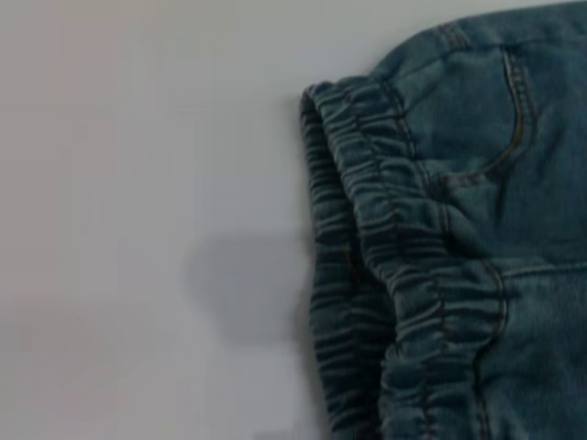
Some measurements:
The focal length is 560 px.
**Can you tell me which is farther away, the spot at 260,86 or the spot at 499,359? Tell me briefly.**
The spot at 260,86, by depth.

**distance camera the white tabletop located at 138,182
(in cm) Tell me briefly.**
Depth: 27.5 cm.

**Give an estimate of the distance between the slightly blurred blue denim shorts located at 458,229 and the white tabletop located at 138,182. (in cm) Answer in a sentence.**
My estimate is 15.4 cm.

